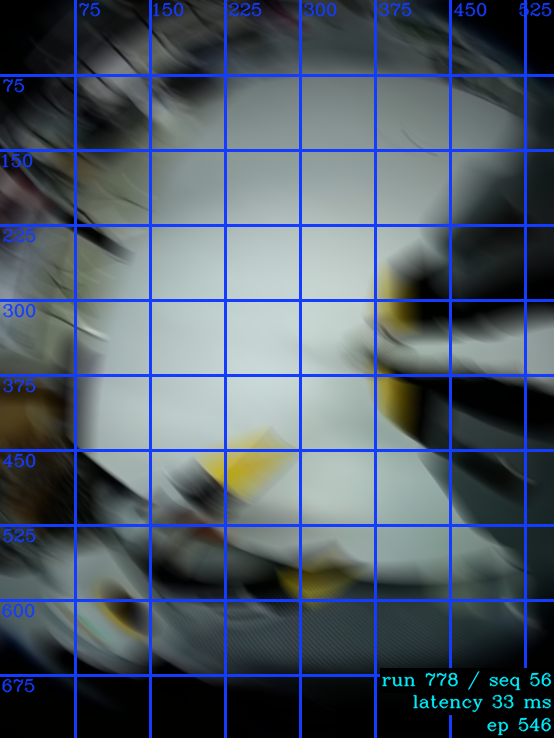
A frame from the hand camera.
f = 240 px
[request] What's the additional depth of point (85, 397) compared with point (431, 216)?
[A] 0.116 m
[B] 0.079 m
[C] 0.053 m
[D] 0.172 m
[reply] A
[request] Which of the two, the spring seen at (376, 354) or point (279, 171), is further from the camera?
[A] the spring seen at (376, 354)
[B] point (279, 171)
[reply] B
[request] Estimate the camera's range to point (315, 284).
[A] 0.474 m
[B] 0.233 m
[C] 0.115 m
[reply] B
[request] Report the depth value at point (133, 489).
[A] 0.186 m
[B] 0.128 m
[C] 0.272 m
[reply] C
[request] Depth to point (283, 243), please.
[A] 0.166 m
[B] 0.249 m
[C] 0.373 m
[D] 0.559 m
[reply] B
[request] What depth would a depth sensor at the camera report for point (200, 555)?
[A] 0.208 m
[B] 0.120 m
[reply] A
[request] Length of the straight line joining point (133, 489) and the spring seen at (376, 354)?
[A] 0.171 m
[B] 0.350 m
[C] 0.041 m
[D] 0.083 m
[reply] B
